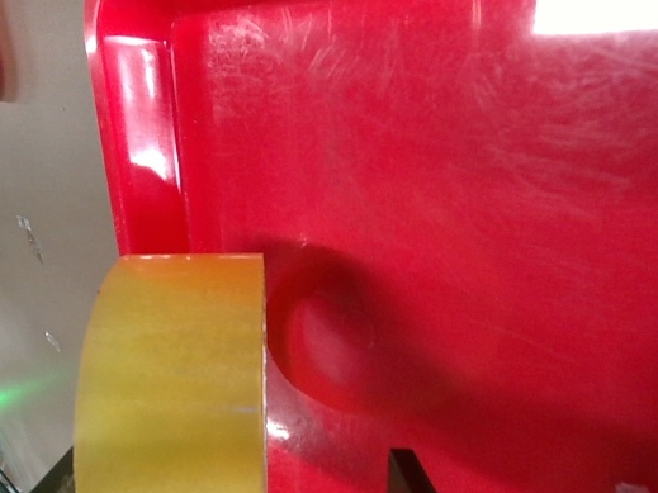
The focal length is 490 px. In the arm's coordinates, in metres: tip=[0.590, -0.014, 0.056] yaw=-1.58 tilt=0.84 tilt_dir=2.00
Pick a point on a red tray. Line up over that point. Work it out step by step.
Red tray: at (444, 166)
Spot straight below the gripper: (351, 385)
Gap right in the picture ≈ 0.028 m
Gap up in the picture ≈ 0.092 m
Picture right, in the arm's axes = (cos(yaw), sin(yaw)) = (cos(-1.58), sin(-1.58)) = (-0.009, -1.000)
Picture up, in the arm's axes = (-sin(yaw), cos(yaw)) = (1.000, -0.009)
Move = gap right × picture right + gap up × picture up = 0.028 × (-0.009, -1.000) + 0.092 × (1.000, -0.009) = (0.092, -0.029) m
Goal = tip + move = (0.590, -0.014) + (0.092, -0.029) = (0.682, -0.043) m
Length of the move = √(0.092² + (-0.029)²) = 0.096 m
Lined up already (within 0.02 m)? 0.096 ≥ 0.02, so no
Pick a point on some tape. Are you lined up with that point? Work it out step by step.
Tape: at (174, 411)
Spot straight below the gripper: (351, 385)
Gap right in the picture ≈ 0.009 m, after correcting for the viewing angle (in raw pixels, the point is left of the landing spot)
Gap up in the picture ≈ 0.043 m, after correcting for the viewing angle (in raw pixels, the point is below the landing spot)
Picture right, in the arm's axes = (cos(yaw), sin(yaw)) = (cos(-1.58), sin(-1.58)) = (-0.009, -1.000)
Picture up, in the arm's axes = (-sin(yaw), cos(yaw)) = (1.000, -0.009)
Move = gap right × picture right + gap up × picture up = 0.009 × (-0.009, -1.000) + 0.043 × (1.000, -0.009) = (0.043, -0.009) m
Goal = tip + move = (0.590, -0.014) + (0.043, -0.009) = (0.633, -0.023) m
Length of the move = √(0.043² + (-0.009)²) = 0.044 m
Lined up (within 0.02 m)? 0.044 ≥ 0.02, so no
